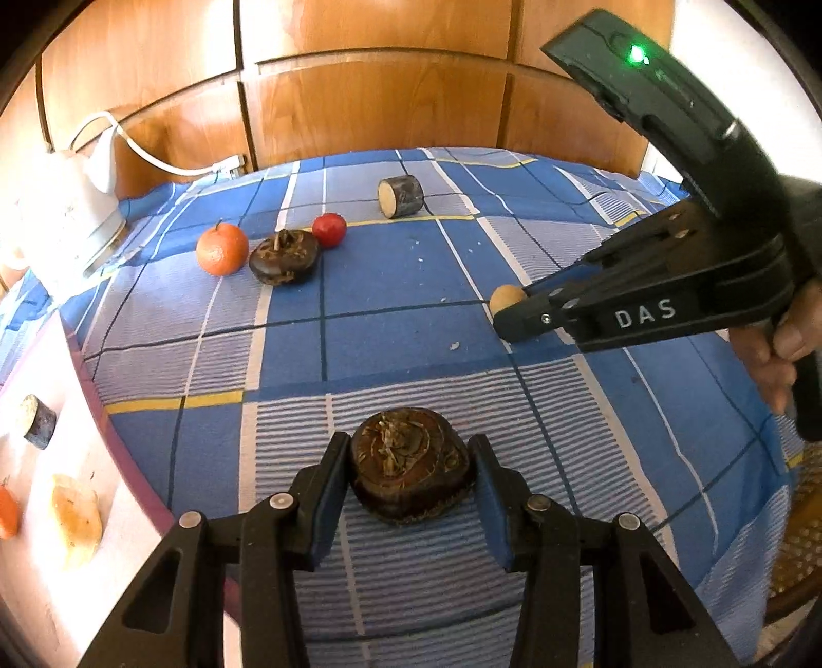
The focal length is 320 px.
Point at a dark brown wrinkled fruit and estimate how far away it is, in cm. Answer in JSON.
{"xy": [408, 462], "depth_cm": 9.8}
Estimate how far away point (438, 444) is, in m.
0.102
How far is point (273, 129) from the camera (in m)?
0.332
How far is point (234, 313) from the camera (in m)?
0.173
